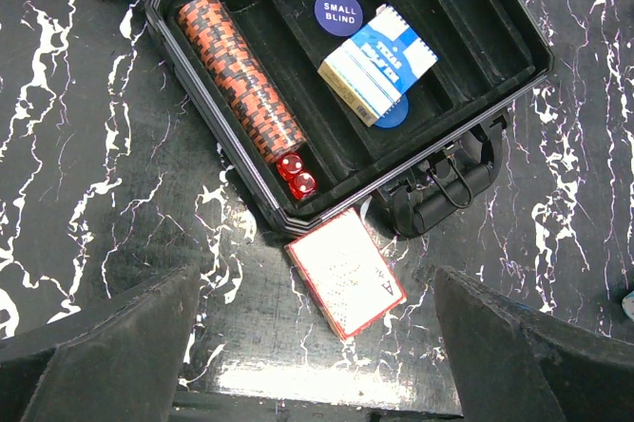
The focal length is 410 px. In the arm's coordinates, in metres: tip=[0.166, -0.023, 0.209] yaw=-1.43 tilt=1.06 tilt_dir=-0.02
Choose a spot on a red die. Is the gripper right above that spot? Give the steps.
Red die: pixel (302, 185)
Where the gripper would land: (250, 282)
Offset right in the image ≈ 0.035 m
Offset up in the image ≈ 0.078 m
Image right, in the arm's axes = (cos(yaw), sin(yaw)) = (cos(-1.43), sin(-1.43)) = (0.140, -0.990)
Image up, in the arm's axes = (-sin(yaw), cos(yaw)) = (0.990, 0.140)
Move = offset right * image right + offset up * image up = 0.035 * (0.140, -0.990) + 0.078 * (0.990, 0.140) = (0.082, -0.024) m
Target = tip + move = (0.166, -0.023) + (0.082, -0.024) = (0.248, -0.047) m
Distance to move = sqrt(0.082^2 + (-0.024)^2) = 0.085 m
Lined up (within 0.02 m)? 0.085 >= 0.02, so no
